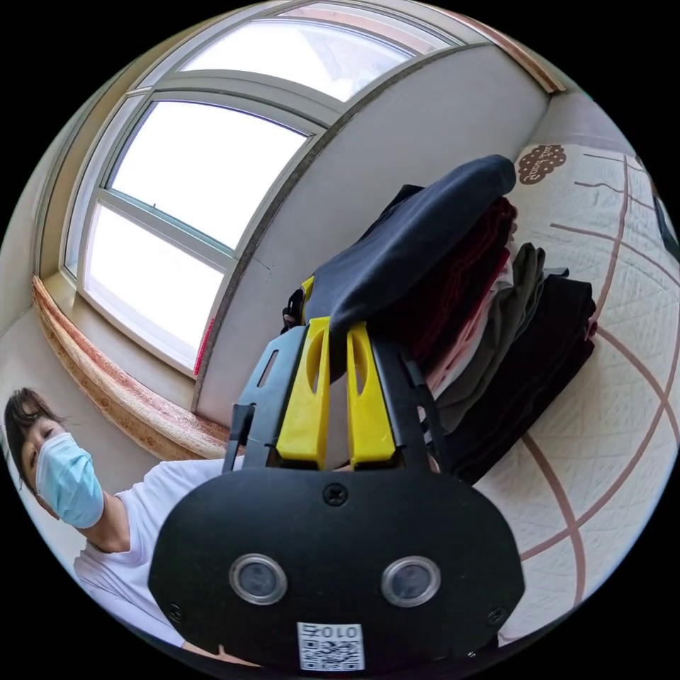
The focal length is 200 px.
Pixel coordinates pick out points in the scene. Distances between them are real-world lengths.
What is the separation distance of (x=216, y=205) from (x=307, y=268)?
1.614 ft

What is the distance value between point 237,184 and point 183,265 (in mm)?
398

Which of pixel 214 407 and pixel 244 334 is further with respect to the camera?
pixel 214 407

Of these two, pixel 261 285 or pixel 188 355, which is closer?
pixel 261 285

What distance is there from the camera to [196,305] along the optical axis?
74.9 centimetres

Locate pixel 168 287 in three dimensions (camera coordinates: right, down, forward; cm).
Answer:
(-78.4, -27.7, 67.8)

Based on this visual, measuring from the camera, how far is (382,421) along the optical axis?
2.70 inches

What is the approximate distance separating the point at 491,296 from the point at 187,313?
1065 mm

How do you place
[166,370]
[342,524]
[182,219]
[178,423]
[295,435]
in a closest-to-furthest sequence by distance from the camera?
[342,524] → [295,435] → [182,219] → [178,423] → [166,370]

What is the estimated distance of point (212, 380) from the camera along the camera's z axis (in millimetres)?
715

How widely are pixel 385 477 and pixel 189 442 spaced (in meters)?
0.967

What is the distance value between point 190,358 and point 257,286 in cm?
68.6

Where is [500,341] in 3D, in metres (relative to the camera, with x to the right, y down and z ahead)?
(0.160, -0.006, 0.161)

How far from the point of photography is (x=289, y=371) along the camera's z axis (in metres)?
0.084

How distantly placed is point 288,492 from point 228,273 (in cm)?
76.5

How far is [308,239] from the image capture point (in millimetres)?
513

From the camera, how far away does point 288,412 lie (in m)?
0.071

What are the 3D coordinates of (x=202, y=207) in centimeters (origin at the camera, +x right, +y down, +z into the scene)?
(-54.3, -55.0, 54.6)

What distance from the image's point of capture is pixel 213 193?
20.85 inches

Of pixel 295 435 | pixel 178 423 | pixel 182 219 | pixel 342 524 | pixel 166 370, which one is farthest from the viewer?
pixel 166 370

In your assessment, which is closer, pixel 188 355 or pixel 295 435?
pixel 295 435

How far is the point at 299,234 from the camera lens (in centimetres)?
50.0

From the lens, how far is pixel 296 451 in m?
0.060
